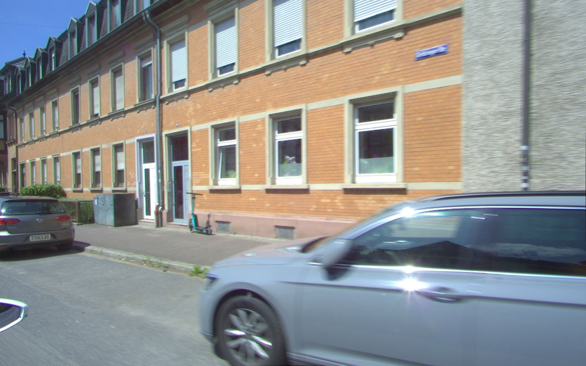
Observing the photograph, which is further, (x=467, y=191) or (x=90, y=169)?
(x=90, y=169)

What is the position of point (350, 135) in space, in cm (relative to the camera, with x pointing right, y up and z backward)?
(133, 120, -700)

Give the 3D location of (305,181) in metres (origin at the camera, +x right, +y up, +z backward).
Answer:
(0.31, 0.17, -7.68)

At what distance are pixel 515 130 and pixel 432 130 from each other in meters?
1.34

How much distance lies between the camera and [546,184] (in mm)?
5055

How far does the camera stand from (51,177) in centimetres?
1883

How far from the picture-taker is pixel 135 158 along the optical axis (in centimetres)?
1259

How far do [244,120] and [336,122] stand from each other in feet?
9.95

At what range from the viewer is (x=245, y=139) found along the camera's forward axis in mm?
8880

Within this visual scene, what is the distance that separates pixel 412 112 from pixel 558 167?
258cm

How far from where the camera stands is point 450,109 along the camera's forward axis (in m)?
5.80

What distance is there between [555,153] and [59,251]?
11294 millimetres

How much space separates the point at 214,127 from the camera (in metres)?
9.61

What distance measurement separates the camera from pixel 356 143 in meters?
7.12

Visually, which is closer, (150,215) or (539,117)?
(539,117)

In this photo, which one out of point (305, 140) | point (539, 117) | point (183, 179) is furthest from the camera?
point (183, 179)

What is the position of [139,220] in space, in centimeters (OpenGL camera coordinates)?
(-635, -129, -1239)

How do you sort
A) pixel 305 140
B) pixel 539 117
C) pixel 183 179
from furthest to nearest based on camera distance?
1. pixel 183 179
2. pixel 305 140
3. pixel 539 117

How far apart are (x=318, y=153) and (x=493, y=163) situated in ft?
12.0

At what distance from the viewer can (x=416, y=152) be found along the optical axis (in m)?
6.18

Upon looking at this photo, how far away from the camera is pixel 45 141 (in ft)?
63.6

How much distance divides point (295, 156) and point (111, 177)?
9990 millimetres

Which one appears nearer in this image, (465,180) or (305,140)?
(465,180)
